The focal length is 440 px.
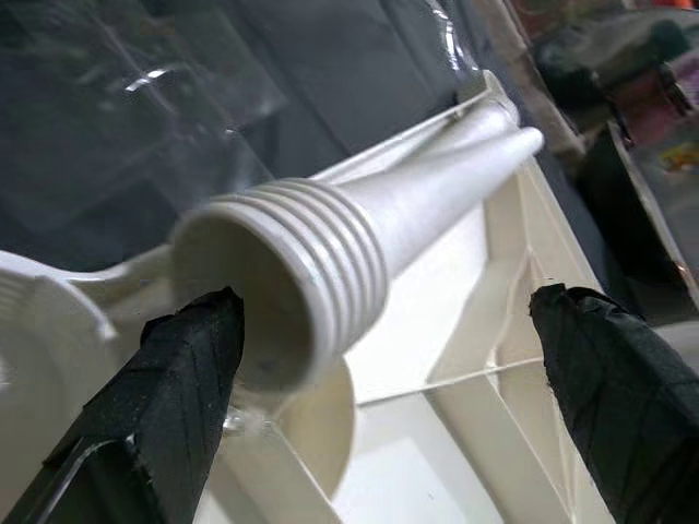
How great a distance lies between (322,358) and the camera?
0.306ft

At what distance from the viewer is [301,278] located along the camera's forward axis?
8.8cm

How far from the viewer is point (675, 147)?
83.3cm

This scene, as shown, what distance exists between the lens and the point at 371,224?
10.9cm

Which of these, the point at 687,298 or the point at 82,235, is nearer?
the point at 82,235

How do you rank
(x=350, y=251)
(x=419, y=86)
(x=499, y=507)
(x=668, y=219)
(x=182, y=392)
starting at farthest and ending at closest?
1. (x=668, y=219)
2. (x=419, y=86)
3. (x=499, y=507)
4. (x=350, y=251)
5. (x=182, y=392)

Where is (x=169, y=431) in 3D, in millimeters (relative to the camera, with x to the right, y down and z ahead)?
(-26, 26, 64)

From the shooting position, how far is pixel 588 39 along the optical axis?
0.888 metres

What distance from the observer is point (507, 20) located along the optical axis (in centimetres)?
87.2

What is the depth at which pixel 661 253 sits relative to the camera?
0.769 m

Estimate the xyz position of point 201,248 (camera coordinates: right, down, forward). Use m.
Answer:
(-0.031, -0.002, 0.093)

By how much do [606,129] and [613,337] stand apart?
3.061ft

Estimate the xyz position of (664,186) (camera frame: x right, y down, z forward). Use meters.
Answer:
(0.580, -0.131, 0.803)

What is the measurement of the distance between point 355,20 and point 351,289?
290 mm

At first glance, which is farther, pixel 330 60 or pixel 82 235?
pixel 330 60

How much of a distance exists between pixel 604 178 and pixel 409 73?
629 mm

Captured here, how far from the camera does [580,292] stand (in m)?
0.092

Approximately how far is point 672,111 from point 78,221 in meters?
1.103

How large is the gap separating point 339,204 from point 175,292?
0.144 feet

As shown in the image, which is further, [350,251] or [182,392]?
[350,251]

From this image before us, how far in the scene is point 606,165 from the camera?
0.819 metres

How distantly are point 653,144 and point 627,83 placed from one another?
17.2 centimetres

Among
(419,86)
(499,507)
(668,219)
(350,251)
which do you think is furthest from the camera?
(668,219)
